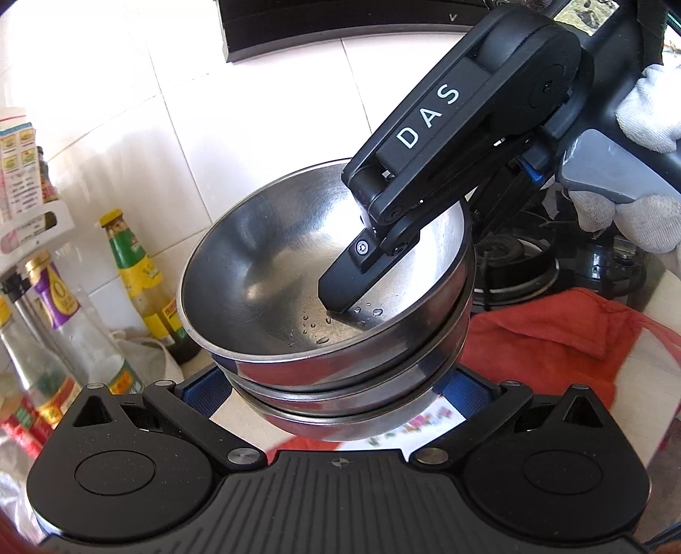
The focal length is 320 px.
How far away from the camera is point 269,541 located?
36mm

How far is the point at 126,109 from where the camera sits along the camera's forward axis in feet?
1.222

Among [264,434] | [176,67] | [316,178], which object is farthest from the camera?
[176,67]

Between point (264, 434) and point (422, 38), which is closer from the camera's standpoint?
point (264, 434)

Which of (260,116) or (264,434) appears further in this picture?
(260,116)

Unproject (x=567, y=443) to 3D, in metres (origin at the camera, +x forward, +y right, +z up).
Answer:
(0.051, 0.052, -0.037)

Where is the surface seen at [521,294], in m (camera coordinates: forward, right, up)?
(0.326, 0.213, -0.012)

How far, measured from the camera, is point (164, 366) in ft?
1.278

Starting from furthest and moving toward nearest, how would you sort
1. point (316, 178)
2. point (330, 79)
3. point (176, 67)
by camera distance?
1. point (330, 79)
2. point (176, 67)
3. point (316, 178)

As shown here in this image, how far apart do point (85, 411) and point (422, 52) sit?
71.7cm

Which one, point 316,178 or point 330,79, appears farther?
point 330,79

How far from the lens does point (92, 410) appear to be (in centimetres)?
6.6

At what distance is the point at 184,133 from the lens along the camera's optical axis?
16.83 inches

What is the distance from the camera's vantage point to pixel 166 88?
38.6cm

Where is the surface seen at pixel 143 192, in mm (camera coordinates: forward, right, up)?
(435, -328, 152)

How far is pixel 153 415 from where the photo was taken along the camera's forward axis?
76 millimetres

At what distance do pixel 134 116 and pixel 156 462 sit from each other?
0.548m

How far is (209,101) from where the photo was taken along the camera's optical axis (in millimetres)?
423

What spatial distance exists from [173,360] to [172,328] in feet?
0.253

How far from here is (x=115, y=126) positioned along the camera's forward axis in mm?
375

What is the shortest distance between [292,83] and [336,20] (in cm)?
13.8

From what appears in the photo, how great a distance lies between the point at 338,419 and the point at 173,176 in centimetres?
49.6

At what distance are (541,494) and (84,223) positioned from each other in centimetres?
62.4
